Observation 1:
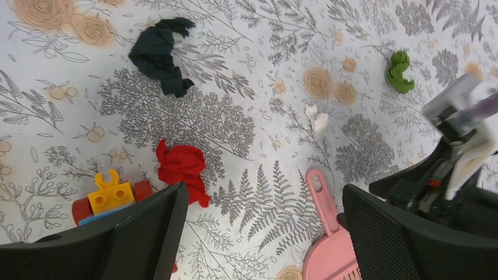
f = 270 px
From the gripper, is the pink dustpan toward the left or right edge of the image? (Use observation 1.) Right.
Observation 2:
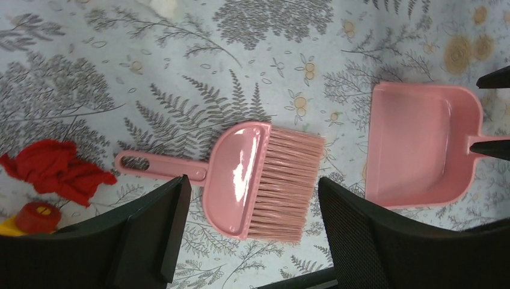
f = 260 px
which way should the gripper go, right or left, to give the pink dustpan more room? Left.
